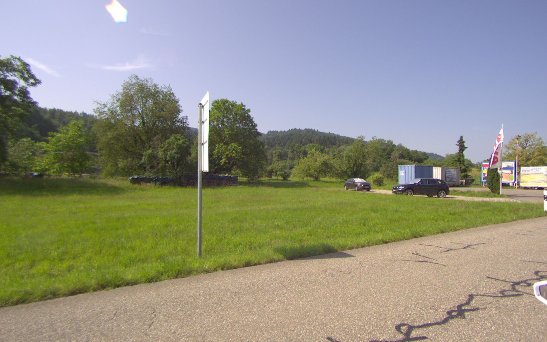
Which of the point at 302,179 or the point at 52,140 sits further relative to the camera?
the point at 302,179

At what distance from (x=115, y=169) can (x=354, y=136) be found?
45454 mm

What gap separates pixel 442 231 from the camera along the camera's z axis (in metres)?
8.00

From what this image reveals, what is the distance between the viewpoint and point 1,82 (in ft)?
83.7

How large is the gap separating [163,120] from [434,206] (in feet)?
114

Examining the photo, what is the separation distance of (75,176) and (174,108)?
1470cm

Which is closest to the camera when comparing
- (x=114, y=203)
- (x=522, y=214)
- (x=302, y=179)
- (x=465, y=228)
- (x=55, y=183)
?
(x=465, y=228)

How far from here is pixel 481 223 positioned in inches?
376

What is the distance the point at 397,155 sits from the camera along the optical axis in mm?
56825

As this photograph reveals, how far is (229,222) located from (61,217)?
6.54m

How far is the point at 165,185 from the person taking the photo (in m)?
32.0

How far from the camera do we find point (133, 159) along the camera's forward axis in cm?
3751

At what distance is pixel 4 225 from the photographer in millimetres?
8928

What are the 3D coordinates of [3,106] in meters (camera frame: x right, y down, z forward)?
(-27.93, -6.55, 28.78)

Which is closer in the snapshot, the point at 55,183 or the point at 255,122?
the point at 55,183

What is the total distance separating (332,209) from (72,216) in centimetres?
1104

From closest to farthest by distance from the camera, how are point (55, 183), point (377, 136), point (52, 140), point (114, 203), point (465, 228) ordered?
1. point (465, 228)
2. point (114, 203)
3. point (55, 183)
4. point (52, 140)
5. point (377, 136)

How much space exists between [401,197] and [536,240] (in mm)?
12997

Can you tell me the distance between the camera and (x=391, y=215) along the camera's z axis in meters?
11.6

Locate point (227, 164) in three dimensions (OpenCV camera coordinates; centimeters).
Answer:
(-732, -134, 4257)

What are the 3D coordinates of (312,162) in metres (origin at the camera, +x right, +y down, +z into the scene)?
(6.25, -1.66, 48.10)

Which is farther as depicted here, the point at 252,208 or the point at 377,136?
the point at 377,136

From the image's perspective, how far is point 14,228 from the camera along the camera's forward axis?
8.34 m
